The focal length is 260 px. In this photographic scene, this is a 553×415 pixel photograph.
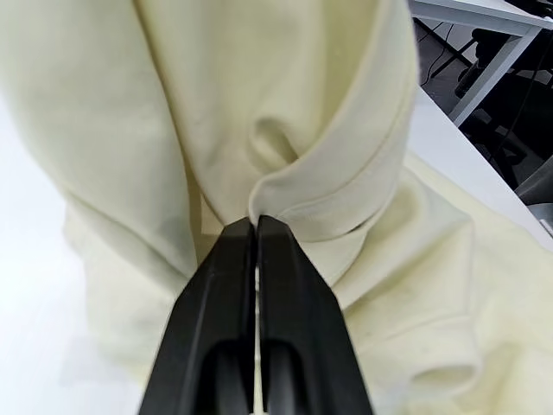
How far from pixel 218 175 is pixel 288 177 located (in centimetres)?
2.6

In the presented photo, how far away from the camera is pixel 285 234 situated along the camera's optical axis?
7.6 centimetres

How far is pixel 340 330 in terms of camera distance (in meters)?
0.057

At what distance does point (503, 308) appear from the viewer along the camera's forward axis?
159 mm

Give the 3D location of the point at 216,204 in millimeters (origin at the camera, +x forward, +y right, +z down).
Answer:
(100, -22, -5)

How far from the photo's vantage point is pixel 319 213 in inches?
3.89

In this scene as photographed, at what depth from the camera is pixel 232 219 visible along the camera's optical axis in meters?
0.101

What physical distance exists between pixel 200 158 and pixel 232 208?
0.022 m

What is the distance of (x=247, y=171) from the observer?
0.092m

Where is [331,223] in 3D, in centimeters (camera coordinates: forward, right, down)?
(10.3, 2.2, 0.2)

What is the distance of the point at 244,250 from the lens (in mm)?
73

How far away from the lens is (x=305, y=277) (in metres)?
0.065

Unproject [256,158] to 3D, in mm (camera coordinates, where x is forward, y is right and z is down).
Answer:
(90, -7, -21)

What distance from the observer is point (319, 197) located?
9.6cm
